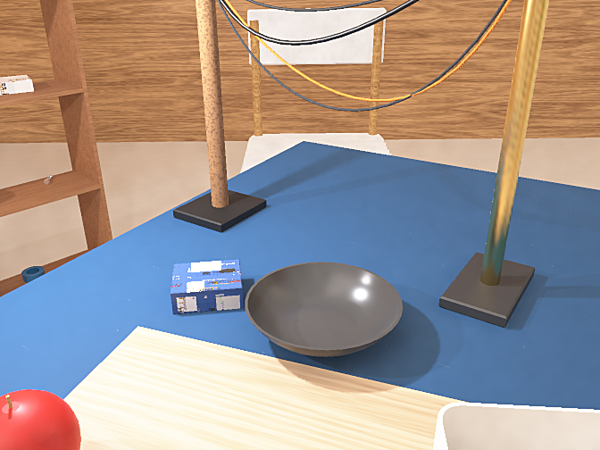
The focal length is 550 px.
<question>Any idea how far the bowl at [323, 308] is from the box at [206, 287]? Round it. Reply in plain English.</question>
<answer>I'd say 5 in.</answer>
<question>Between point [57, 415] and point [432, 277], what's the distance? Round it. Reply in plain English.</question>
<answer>Estimated: 18 in.</answer>
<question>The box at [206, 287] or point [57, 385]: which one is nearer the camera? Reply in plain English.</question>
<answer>The nearer one is point [57, 385].</answer>
